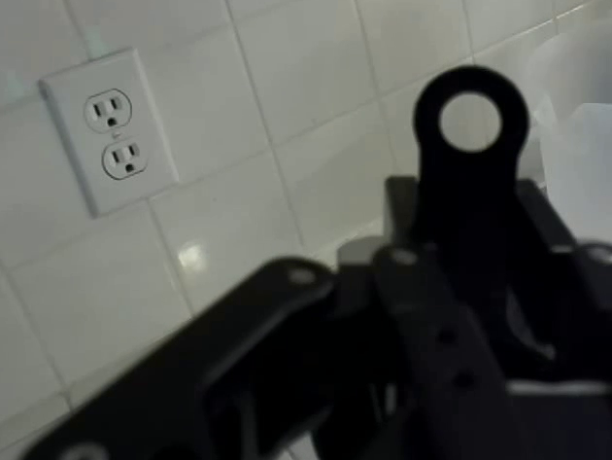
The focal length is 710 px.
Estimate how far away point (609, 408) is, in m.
0.09
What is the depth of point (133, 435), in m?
0.09
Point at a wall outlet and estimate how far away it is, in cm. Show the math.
Location: (98, 96)
Opposite edges: (86, 64), (135, 199)
Size in the image = √((135 − 86)² + (199 − 64)²) = 144 px
Actual size ≈ 11.1 cm
Distance = focal length × actual size / size in the image = 710 × 11.1 / 144 = 54.7 cm
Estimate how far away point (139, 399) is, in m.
0.09
